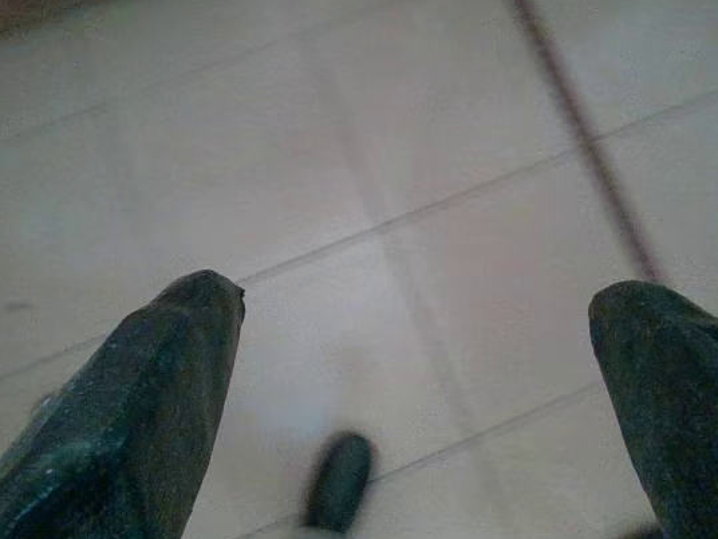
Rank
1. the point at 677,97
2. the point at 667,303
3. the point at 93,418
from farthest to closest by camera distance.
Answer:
the point at 677,97 → the point at 667,303 → the point at 93,418

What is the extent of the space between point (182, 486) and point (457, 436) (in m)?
0.649

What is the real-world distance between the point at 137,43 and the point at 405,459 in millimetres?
711

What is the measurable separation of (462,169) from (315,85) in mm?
246

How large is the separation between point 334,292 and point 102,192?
0.356 meters

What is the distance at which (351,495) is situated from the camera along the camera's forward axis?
2.017 feet

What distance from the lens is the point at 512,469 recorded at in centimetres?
66.9

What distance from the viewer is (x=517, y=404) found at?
68.9 centimetres

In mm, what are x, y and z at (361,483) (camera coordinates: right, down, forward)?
(2, 249, 625)

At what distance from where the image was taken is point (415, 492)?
2.179 ft

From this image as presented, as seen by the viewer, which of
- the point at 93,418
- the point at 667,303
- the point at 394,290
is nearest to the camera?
the point at 93,418

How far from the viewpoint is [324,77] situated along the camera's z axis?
0.777 meters

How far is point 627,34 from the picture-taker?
80.3 centimetres

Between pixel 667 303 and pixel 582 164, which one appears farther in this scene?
pixel 582 164

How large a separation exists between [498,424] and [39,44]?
0.861 m

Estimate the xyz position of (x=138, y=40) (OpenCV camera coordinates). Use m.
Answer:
(-0.333, -0.345, 0.804)

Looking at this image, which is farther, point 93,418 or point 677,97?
point 677,97

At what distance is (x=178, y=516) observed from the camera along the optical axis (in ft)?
0.246

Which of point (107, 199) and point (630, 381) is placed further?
point (107, 199)

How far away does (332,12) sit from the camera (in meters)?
0.801

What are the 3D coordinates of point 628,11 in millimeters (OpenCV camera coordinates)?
(413, -395, 809)

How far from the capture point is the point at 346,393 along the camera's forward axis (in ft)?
2.249

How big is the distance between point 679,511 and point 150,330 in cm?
7.7
